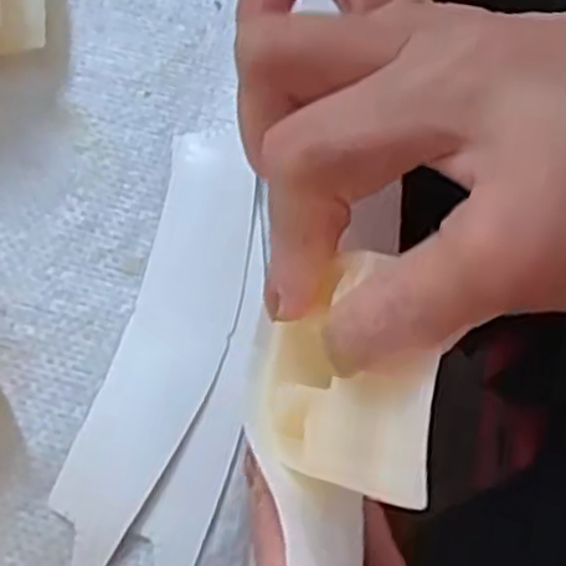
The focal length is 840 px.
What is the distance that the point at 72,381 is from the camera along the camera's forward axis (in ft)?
0.93

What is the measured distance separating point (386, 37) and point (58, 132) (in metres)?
0.17

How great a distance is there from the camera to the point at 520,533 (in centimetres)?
36.1

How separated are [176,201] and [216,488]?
0.315 feet

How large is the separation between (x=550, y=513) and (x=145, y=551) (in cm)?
18.0

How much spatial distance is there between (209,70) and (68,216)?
74 mm

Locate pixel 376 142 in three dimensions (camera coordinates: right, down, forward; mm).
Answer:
(18, -27, 158)

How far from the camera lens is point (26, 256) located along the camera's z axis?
294 millimetres

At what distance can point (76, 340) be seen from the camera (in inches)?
11.26

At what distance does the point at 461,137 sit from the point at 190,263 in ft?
0.48

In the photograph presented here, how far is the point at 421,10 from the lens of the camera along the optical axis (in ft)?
0.60

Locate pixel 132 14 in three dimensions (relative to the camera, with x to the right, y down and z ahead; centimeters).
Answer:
(-5.8, -10.3, 31.2)

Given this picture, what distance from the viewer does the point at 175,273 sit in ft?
0.94

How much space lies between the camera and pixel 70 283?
0.29 m

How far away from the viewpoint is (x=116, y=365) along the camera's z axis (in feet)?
0.93

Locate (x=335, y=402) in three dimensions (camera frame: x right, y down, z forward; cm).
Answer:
(1.0, 2.2, 16.6)

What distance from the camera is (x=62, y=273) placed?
0.956 feet
